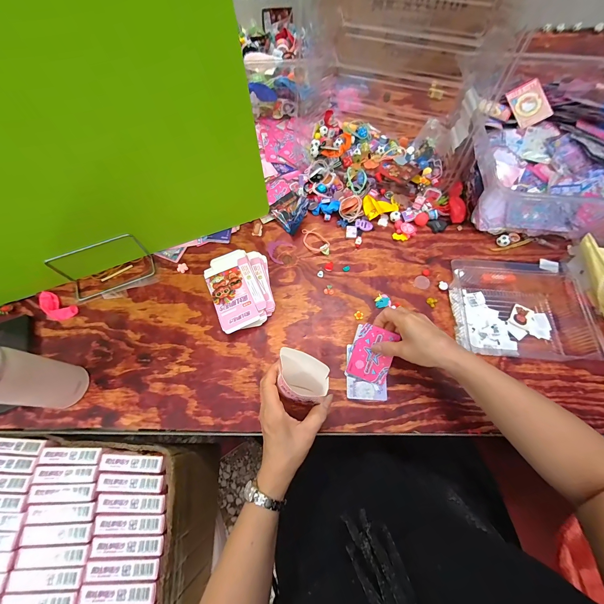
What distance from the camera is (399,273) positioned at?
539 millimetres

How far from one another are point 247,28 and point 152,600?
126.8cm

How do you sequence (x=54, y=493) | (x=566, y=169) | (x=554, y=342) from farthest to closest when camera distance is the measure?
(x=566, y=169), (x=554, y=342), (x=54, y=493)

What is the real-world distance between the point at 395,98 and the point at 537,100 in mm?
341

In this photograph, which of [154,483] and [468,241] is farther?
[468,241]

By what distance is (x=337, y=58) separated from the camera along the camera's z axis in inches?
23.96

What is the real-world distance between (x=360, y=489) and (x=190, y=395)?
0.317m

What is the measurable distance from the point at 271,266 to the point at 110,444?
38.8cm

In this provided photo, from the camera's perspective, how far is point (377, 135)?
2.167 ft

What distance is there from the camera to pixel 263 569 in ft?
1.012

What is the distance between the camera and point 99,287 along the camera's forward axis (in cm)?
53.6

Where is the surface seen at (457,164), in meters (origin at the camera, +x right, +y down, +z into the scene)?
(0.320, -0.283, 0.573)

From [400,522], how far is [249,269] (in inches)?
18.73

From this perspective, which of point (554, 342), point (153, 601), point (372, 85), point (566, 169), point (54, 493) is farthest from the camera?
point (372, 85)

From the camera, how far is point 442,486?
426mm

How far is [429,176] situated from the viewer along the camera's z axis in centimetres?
61.0

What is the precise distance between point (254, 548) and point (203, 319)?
0.337m

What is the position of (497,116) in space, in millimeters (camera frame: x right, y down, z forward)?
(437, -415, 624)

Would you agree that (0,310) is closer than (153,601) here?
No

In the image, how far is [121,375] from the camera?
470mm

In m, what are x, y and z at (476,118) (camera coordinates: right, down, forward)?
(0.325, -0.342, 0.518)

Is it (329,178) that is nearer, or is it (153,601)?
(153,601)

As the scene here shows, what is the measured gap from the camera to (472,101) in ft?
1.663
